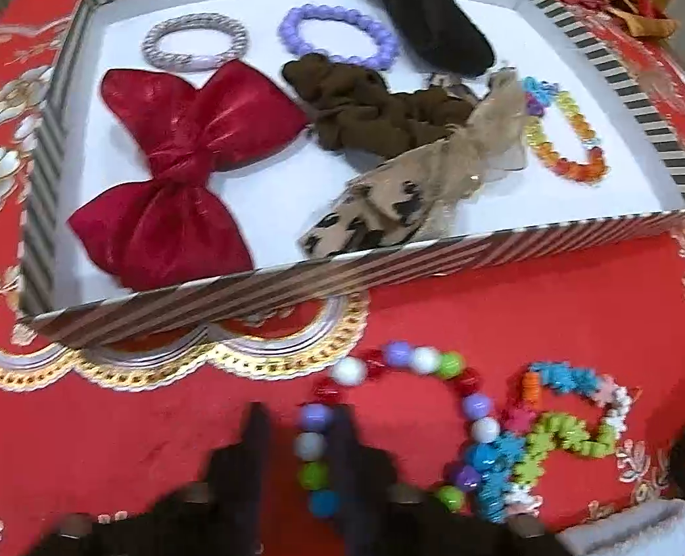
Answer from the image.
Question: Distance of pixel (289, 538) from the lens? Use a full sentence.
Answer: Relative to the camera, pixel (289, 538) sits at a depth of 10.8 centimeters.

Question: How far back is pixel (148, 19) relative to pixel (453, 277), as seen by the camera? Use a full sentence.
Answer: Measured from the camera, pixel (148, 19) sits behind pixel (453, 277) by 4.7 centimeters.

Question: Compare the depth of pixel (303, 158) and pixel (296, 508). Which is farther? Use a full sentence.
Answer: Between pixel (296, 508) and pixel (303, 158), the one that lies farther from the camera is pixel (303, 158).

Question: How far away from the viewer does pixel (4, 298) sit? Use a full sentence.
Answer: Measured from the camera, pixel (4, 298) is 12.5 centimeters away.

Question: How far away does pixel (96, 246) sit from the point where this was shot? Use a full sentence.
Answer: The estimated depth of pixel (96, 246) from the camera is 11.5 centimeters.

